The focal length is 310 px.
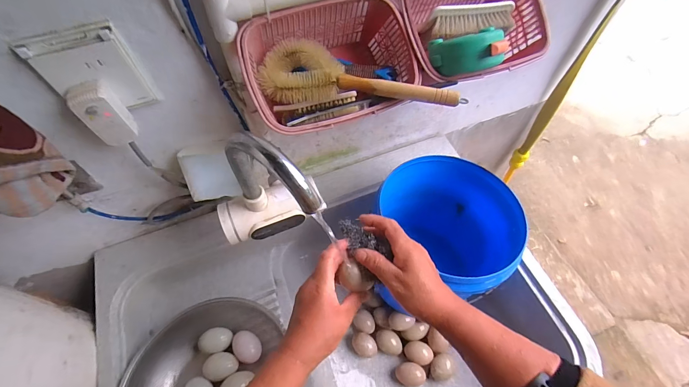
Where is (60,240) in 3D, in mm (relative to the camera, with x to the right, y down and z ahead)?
(-530, 87, 587)

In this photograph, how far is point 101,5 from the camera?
0.328 metres

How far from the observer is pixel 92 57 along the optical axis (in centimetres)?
35.7

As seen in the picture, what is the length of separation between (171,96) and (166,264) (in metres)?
0.362

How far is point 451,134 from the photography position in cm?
81.1

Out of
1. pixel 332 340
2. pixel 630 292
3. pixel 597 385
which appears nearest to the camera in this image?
pixel 597 385

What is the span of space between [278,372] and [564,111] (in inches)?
99.50

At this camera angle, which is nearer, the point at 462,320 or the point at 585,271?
the point at 462,320

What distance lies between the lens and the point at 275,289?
678 mm

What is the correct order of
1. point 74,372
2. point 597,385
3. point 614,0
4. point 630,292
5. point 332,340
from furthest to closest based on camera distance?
point 630,292 > point 614,0 > point 74,372 > point 332,340 > point 597,385

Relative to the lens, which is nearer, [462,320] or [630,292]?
[462,320]

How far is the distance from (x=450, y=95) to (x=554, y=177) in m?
1.806

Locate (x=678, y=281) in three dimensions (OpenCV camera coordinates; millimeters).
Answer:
(1606, 423, 1510)

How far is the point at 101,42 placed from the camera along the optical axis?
13.70 inches

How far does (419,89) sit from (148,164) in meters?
0.413

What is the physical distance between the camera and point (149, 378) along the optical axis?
525 millimetres

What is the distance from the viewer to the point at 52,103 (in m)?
0.380

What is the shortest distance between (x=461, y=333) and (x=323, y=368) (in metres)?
0.442

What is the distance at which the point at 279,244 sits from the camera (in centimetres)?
71.8

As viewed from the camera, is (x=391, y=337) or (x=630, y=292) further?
(x=630, y=292)

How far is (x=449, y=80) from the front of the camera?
411mm

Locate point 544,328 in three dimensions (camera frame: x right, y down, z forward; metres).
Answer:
(0.375, 0.254, 0.590)

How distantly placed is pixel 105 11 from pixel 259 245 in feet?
1.607
